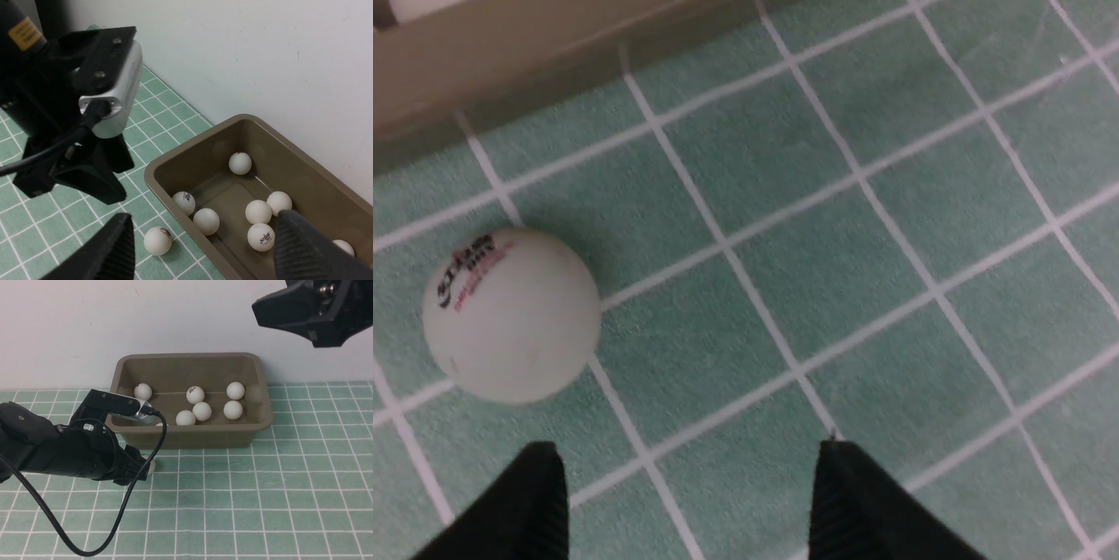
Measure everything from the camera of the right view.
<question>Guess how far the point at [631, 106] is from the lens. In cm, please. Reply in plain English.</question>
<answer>The camera is separated from the point at [631, 106] by 23.7 cm.</answer>
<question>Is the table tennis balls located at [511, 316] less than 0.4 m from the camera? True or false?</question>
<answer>True.</answer>
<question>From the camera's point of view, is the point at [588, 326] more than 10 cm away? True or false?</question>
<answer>True.</answer>
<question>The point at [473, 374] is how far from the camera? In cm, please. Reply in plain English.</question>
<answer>The z-distance from the camera to the point at [473, 374] is 17.1 cm.</answer>
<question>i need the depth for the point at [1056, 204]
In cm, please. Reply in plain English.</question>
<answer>Along the camera's viewing axis, the point at [1056, 204] is 26.6 cm out.</answer>
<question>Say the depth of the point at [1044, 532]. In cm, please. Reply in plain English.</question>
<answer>The range from the camera to the point at [1044, 532] is 23.0 cm.</answer>
